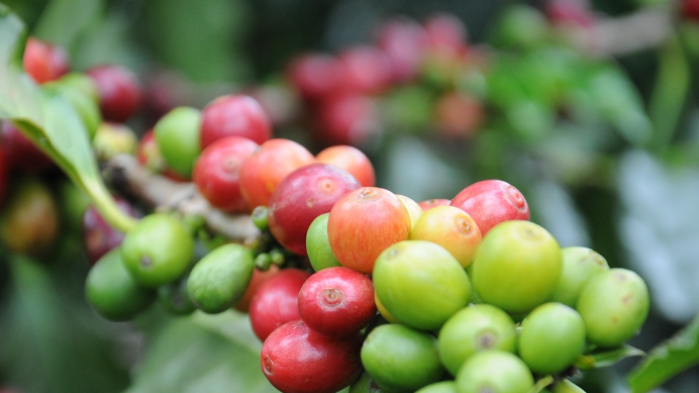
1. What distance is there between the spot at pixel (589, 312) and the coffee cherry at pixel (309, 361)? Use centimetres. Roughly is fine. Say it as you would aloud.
Four centimetres
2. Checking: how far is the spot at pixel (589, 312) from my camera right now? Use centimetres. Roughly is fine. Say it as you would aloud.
Fifteen centimetres
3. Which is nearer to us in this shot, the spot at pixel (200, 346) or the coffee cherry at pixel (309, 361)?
The coffee cherry at pixel (309, 361)
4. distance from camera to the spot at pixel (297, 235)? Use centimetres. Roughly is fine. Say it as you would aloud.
Seventeen centimetres
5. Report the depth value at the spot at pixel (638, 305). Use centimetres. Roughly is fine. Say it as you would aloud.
Fifteen centimetres
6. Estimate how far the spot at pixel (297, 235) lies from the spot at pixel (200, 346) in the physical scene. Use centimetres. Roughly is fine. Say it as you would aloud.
Six centimetres
